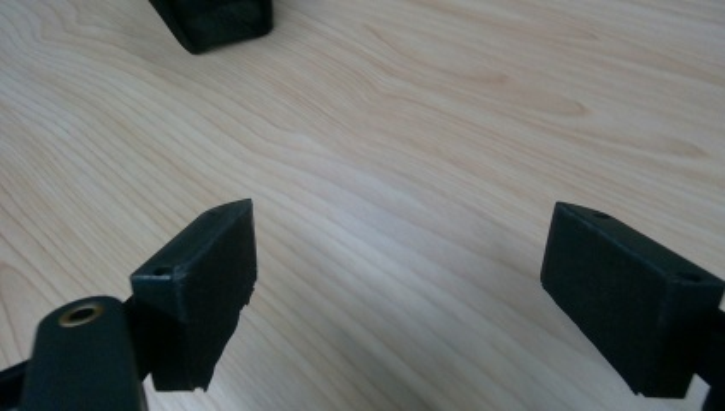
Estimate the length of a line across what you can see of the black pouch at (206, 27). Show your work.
Physical size ≈ 6.0 cm
Opposite edges: (168, 27), (271, 27)
Apparent size = 271 − 168 = 103 px
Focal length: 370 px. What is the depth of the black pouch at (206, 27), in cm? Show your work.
Depth = focal length × physical size ÷ apparent size = 370 × 6.0 ÷ 103 = 21.6 cm
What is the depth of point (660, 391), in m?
0.067
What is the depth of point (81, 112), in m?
0.213
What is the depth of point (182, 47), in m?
0.244
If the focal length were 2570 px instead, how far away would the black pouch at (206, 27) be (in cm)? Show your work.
Depth = focal length × physical size ÷ apparent size = 2570 × 6.0 ÷ 103 = 149.7 cm
